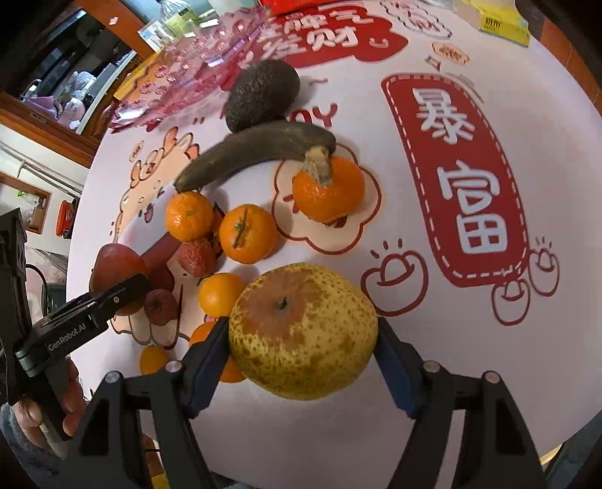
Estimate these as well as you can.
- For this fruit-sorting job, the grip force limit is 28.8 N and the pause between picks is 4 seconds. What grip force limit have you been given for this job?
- 28.8 N
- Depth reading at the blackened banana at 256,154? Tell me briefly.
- The blackened banana at 256,154 sits about 6.1 inches away.
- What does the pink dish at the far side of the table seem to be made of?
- It seems to be made of clear pink glass or plastic.
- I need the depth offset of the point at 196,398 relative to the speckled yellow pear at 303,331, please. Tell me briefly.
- That's about -0.9 inches.
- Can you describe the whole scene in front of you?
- A pale table covering printed with red Chinese characters and cartoon designs holds a group of fruit, including several orange citrus fruits, a dark bumpy avocado-like fruit and a long blackened one. My gripper's dark jaws are around a large speckled yellow fruit. A pink dish sits toward the far side of the table, and a hand is visible at the left edge.
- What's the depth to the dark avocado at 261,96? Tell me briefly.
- 5.9 inches.
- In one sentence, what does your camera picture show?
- It shows a gripper around a speckled yellow fruit on a printed table covering, with assorted other fruit nearby.
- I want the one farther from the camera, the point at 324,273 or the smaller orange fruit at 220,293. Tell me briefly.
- That's the smaller orange fruit at 220,293.
